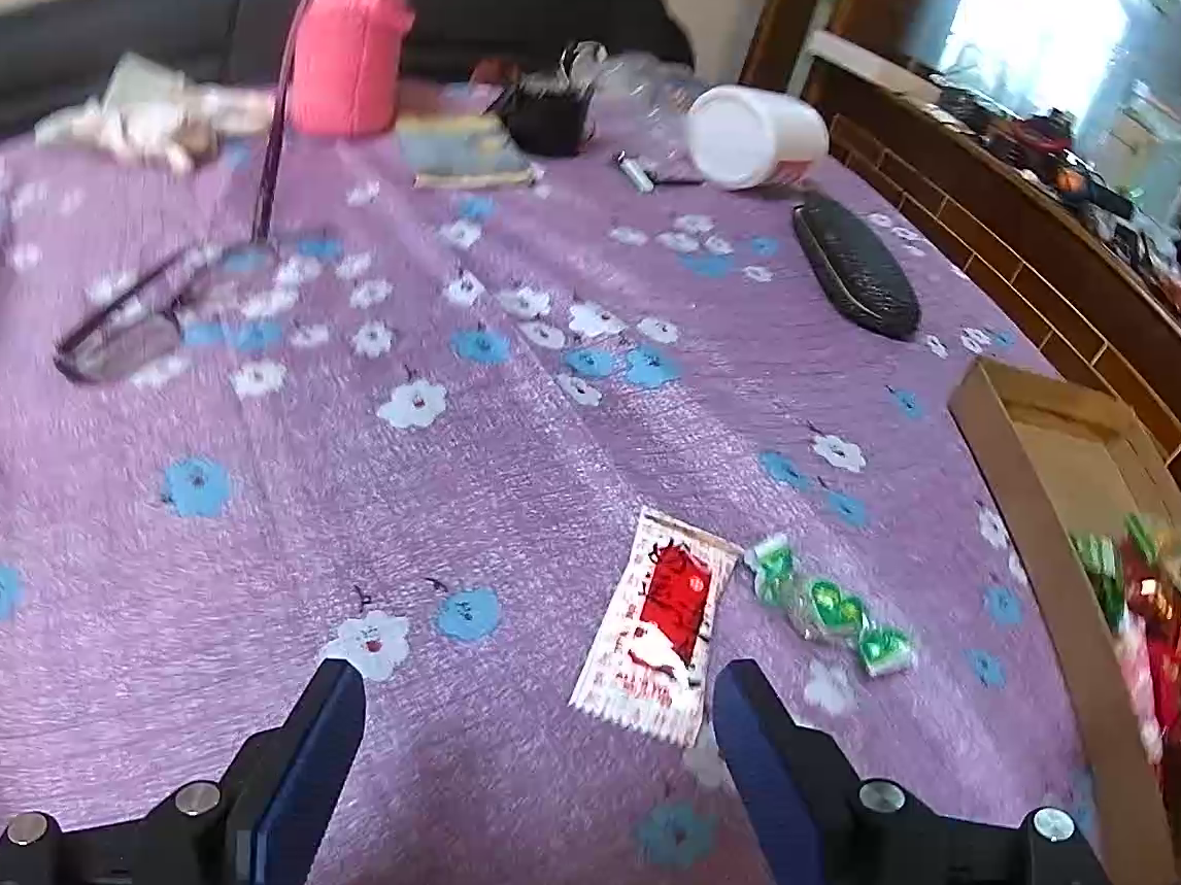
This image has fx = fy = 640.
Question: How wide do my fingers need to spread to hold the red-and-white packet near (x=649, y=652)? (in centimeters)
Answer: 3.5 cm

Question: How much distance separates the camera from the red-and-white packet near (x=649, y=652)? (in centimeters)
Answer: 19.3 cm

Question: Report the point-to-point distance between the pink knitted bottle near (x=358, y=14) and the red-and-white packet near (x=649, y=652). (in centimeters)
Answer: 42.7 cm

